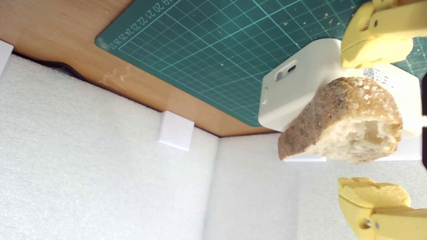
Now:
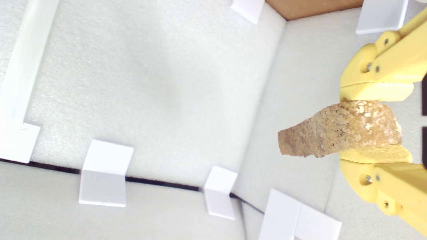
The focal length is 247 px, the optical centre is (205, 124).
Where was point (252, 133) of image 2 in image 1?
out of view
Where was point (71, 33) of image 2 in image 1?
out of view
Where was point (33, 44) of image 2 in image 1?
out of view
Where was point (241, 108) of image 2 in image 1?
out of view
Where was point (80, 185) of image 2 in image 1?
out of view
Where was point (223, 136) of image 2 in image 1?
out of view
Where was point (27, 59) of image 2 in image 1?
out of view
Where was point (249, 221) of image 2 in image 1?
out of view
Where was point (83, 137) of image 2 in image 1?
out of view
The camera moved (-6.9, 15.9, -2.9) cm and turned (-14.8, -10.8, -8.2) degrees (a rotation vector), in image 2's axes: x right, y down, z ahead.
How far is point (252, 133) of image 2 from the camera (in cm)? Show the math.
Same point in image 1: out of view, so can't triangulate
Estimated depth ≈ 55.1 cm
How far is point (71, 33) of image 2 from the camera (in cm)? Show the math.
Same point in image 1: out of view, so can't triangulate
Estimated depth ≈ 36.8 cm
